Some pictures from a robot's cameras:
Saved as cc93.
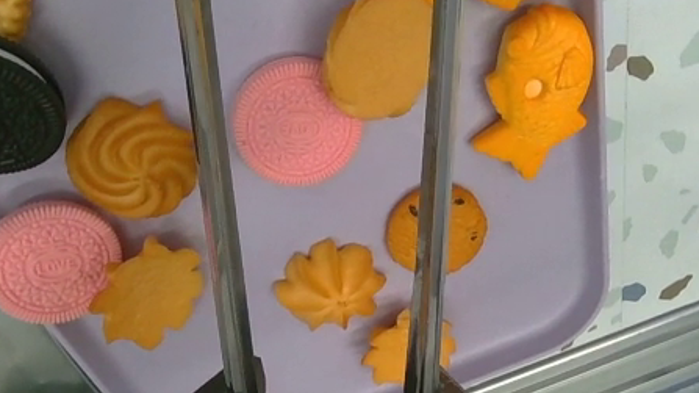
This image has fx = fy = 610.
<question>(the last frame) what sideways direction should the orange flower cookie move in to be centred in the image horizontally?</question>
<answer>right</answer>
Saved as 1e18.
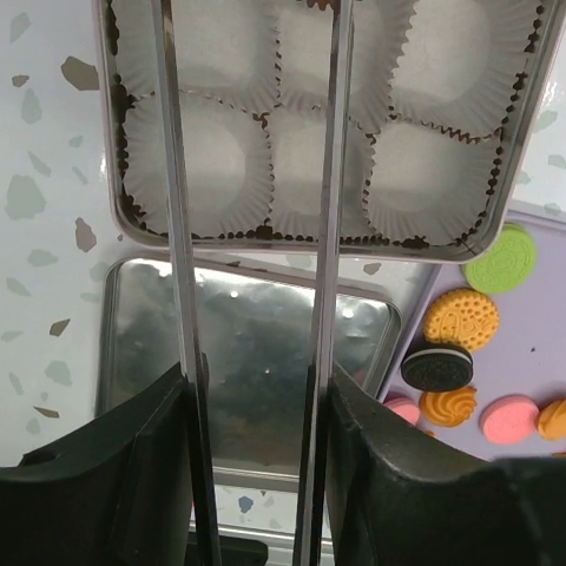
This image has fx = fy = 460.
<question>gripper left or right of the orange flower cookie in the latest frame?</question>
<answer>left</answer>
